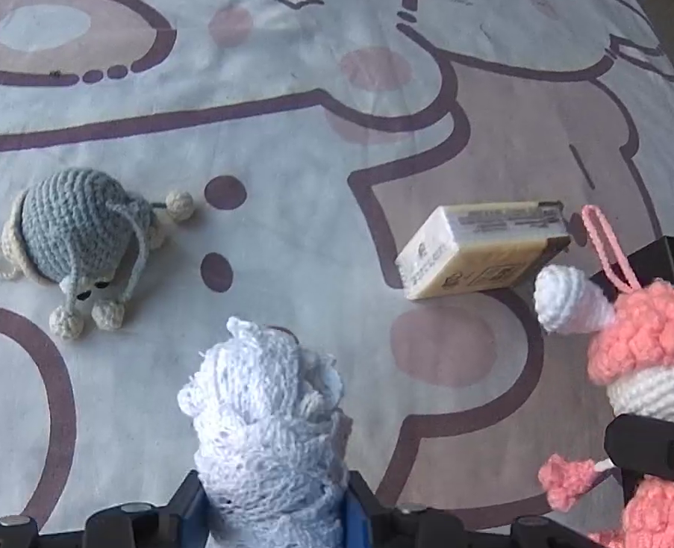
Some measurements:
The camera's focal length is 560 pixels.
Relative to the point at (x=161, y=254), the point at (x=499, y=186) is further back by 0.08 m.
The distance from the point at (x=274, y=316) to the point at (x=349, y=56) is 0.19 m.
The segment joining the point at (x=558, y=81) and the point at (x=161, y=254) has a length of 0.34 m.
